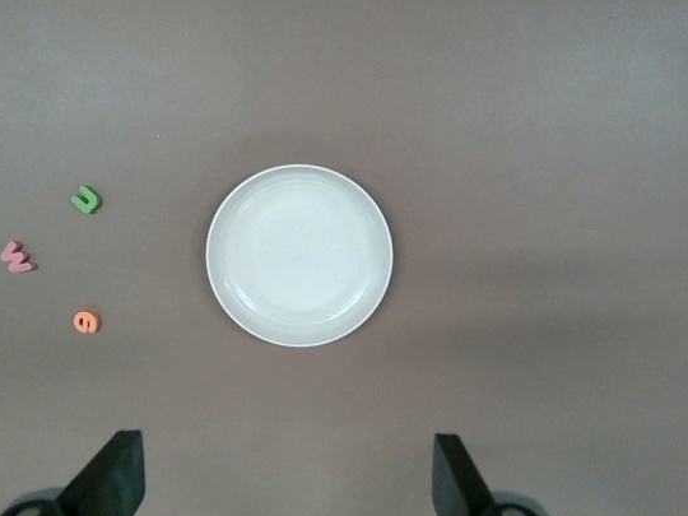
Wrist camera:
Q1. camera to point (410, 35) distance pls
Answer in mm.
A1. 506 mm

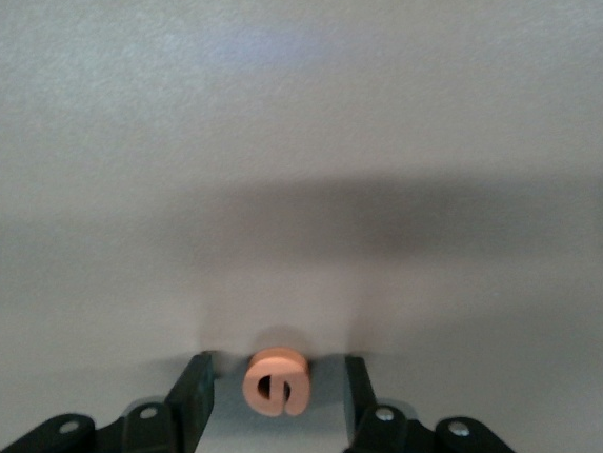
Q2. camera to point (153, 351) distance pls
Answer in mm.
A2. 157 mm

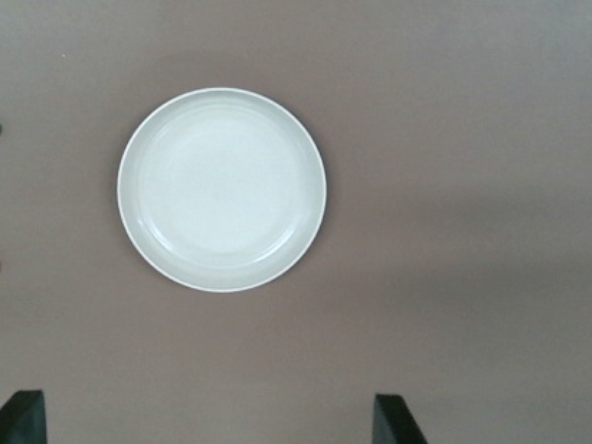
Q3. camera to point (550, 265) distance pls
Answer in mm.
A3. 597 mm

